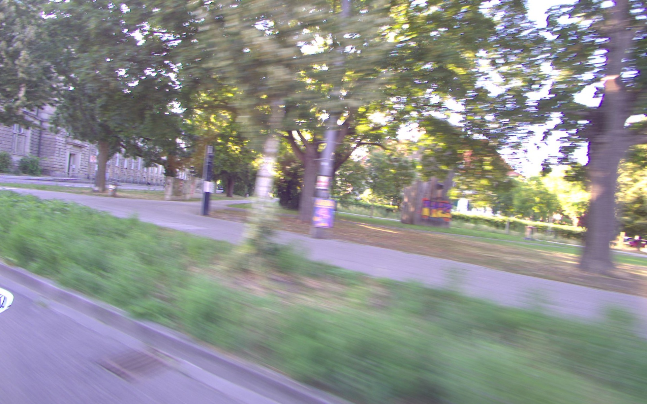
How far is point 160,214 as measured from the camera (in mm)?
12848

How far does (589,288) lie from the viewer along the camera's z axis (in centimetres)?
741

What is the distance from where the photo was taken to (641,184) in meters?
26.8

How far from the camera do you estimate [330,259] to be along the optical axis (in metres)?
7.52

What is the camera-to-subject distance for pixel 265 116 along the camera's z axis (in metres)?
5.24

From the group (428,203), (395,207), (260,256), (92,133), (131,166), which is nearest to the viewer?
(260,256)

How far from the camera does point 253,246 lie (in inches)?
203

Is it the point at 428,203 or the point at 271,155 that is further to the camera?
the point at 428,203

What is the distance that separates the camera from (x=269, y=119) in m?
5.17

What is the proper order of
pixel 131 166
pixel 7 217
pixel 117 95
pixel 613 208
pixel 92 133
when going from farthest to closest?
pixel 131 166, pixel 92 133, pixel 117 95, pixel 613 208, pixel 7 217

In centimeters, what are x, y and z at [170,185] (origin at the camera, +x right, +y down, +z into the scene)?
(-967, -156, 2079)

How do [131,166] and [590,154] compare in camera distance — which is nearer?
[590,154]

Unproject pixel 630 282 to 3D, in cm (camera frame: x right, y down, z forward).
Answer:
(715, 162, 778)

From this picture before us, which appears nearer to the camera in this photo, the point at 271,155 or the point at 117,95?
the point at 271,155

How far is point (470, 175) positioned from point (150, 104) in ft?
47.2

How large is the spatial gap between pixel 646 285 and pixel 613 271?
0.74 meters

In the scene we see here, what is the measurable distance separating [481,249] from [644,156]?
27.8ft

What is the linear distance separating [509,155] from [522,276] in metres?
9.81

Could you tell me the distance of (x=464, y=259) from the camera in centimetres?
994

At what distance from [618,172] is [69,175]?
5718cm

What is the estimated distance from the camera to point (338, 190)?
28.5 m

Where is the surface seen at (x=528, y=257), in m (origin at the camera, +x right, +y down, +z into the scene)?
(7.63, 1.66, 12.45)

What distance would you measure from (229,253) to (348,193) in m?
19.6
